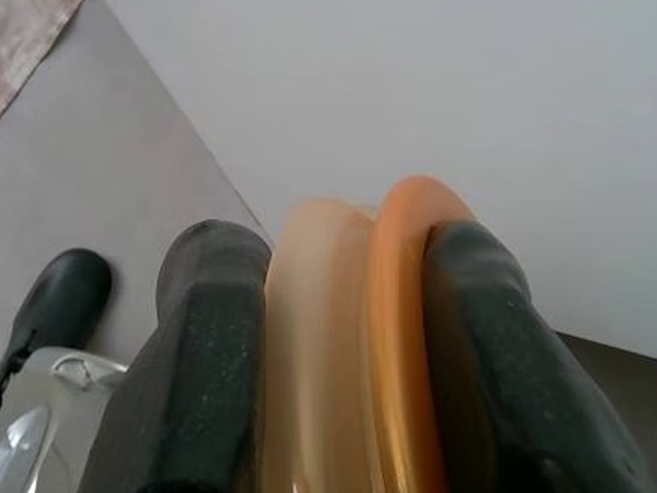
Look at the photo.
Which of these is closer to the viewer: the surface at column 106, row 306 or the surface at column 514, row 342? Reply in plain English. Should be the surface at column 514, row 342.
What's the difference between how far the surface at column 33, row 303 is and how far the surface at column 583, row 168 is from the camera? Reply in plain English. My estimate is 32.0 centimetres.
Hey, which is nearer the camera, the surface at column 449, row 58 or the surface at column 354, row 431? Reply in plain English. It's the surface at column 354, row 431.
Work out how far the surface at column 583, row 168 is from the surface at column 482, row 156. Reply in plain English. Approximately 5.6 centimetres.
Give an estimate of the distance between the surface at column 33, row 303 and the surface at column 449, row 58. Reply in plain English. It comes to 47.5 centimetres.
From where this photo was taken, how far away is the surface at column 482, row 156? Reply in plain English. About 30.1 centimetres from the camera.
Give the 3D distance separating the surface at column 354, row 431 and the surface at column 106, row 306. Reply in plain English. It's about 60.0 centimetres.
